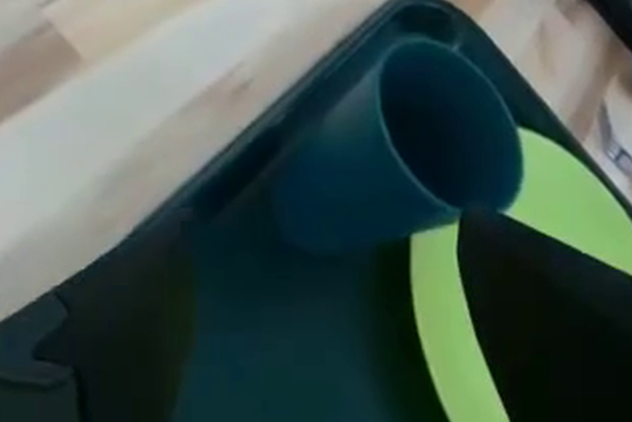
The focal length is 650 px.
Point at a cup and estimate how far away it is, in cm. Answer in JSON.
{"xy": [352, 179], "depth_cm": 27.0}
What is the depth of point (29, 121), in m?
0.291
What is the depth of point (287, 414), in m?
0.292
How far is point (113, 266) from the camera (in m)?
0.081
